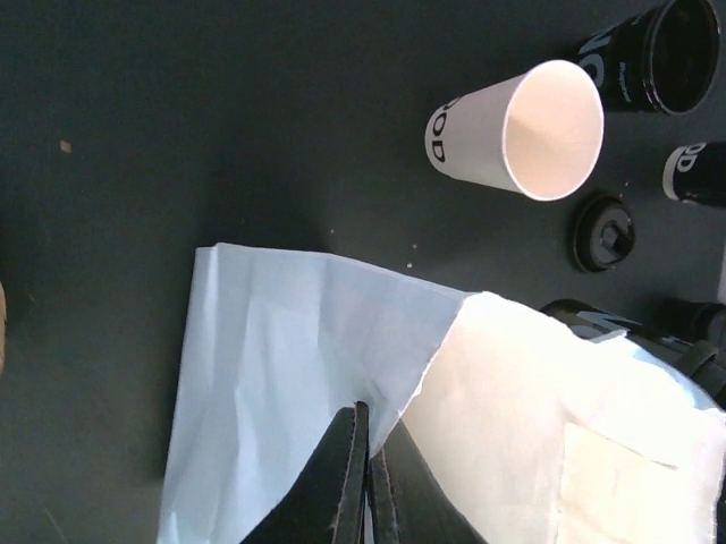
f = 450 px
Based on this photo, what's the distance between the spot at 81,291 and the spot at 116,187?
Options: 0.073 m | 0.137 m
0.073 m
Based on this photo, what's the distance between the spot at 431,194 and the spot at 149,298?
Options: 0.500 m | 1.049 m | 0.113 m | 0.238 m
0.238 m
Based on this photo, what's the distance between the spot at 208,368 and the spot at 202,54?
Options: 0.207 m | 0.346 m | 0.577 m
0.207 m
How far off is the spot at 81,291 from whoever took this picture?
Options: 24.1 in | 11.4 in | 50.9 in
11.4 in
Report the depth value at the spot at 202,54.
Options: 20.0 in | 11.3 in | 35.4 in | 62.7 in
11.3 in
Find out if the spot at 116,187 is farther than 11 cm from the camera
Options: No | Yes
Yes
